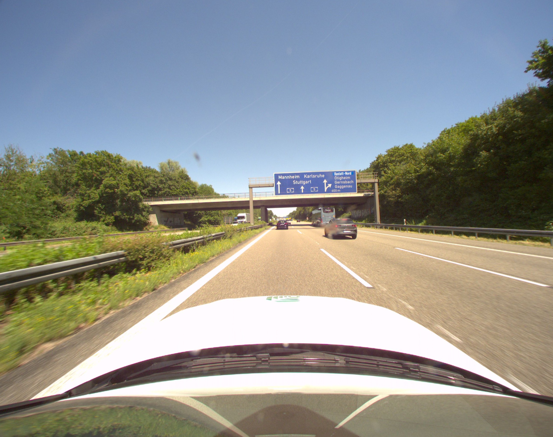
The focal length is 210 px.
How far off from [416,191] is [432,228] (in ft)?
37.3

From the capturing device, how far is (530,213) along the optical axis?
1424 cm

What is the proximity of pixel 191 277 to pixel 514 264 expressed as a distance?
31.8 ft

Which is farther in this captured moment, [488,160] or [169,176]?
[169,176]

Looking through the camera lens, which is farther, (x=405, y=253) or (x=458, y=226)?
(x=458, y=226)

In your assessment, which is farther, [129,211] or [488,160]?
[129,211]

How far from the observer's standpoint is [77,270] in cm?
437

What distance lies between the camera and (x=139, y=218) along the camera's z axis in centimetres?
4042

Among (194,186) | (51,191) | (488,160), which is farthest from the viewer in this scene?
(194,186)

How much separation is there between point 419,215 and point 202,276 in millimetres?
29557

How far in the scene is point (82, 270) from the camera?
4473 millimetres

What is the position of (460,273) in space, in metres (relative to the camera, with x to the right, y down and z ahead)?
(4.79, 1.48, 5.51)

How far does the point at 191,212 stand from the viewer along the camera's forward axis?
66.4 meters

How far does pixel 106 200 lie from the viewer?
37.2 meters

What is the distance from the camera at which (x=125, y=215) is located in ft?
127

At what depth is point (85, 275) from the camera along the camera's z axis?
4.93 metres

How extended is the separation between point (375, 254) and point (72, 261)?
934 centimetres

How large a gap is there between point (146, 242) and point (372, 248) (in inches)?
381

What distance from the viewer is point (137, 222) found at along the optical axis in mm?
40736

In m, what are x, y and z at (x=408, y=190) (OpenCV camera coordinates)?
(18.83, -3.85, 30.48)

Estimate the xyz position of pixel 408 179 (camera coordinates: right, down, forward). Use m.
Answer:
(17.21, -4.91, 27.69)

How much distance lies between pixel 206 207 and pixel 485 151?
4701 centimetres

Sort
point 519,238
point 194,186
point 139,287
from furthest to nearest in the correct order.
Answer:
point 194,186, point 519,238, point 139,287
